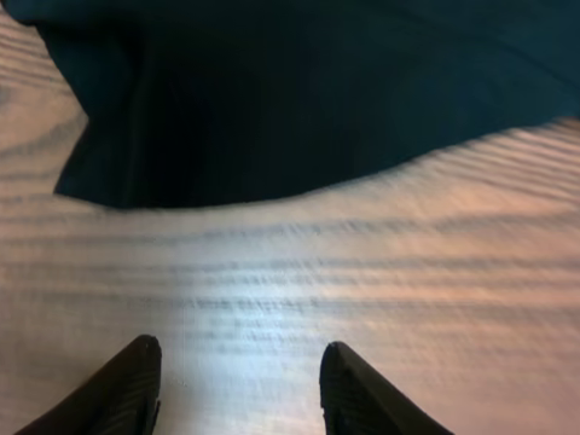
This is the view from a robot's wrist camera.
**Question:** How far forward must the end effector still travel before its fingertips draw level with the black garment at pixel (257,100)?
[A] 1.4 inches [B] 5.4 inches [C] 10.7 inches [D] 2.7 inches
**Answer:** D

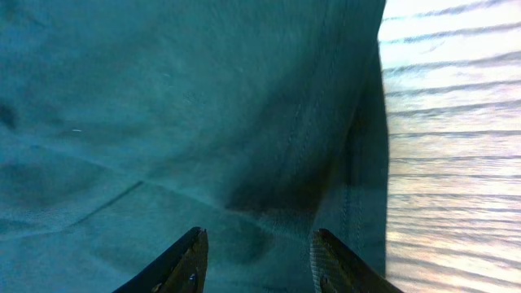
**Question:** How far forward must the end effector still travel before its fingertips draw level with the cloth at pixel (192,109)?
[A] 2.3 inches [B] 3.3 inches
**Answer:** A

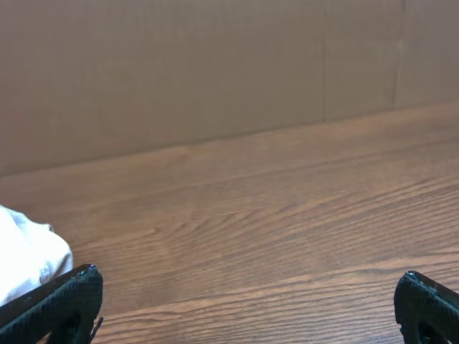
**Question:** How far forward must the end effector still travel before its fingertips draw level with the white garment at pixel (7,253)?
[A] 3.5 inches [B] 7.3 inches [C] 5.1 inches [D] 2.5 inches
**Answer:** C

